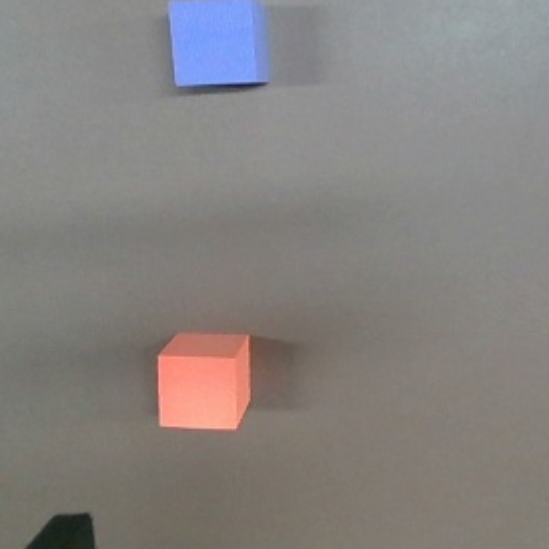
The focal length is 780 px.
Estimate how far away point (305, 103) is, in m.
0.618
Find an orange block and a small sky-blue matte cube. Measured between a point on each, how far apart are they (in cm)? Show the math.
Orange block: pixel (203, 369), depth ~ 60.1 cm
Small sky-blue matte cube: pixel (217, 33), depth ~ 54.8 cm
Gap across the image ~ 24.8 cm
Depth gap = 60.1 - 54.8 = 5.3 cm
Distance = sqrt(gap across the image**2 + depth gap**2) = sqrt(24.8**2 + 5.3**2) = 25.4 cm
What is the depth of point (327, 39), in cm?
60.6
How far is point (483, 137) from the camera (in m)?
0.619
